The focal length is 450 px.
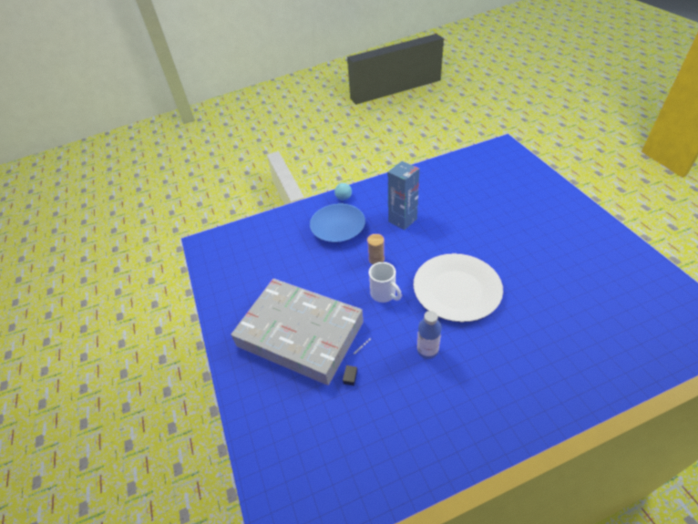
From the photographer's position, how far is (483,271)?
4.233 feet

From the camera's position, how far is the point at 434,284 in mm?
1283

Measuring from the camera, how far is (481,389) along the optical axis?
41.95 inches

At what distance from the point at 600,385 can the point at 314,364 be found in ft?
2.187

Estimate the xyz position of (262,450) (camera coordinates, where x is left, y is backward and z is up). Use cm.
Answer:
(19.3, -100.6, -42.3)

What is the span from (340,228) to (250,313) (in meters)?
0.437

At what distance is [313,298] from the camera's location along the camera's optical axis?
1.215 m

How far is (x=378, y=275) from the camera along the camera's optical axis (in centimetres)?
127.7

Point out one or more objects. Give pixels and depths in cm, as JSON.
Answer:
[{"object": "block", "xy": [350, 375], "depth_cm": 109.1}, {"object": "box", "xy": [403, 194], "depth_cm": 134.3}, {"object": "ball", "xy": [343, 191], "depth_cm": 152.7}, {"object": "mug", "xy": [384, 288], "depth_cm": 121.5}]

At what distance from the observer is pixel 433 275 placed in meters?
1.302

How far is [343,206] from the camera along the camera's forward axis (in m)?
1.504

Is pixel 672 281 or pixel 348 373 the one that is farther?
pixel 672 281

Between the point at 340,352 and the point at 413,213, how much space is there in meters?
0.547

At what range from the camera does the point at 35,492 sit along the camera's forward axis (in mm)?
1885

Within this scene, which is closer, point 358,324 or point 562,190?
point 358,324

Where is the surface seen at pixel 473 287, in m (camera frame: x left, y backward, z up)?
(-0.348, -1.266, -0.072)

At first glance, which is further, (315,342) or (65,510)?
(65,510)

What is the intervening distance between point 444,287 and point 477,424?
1.289 feet
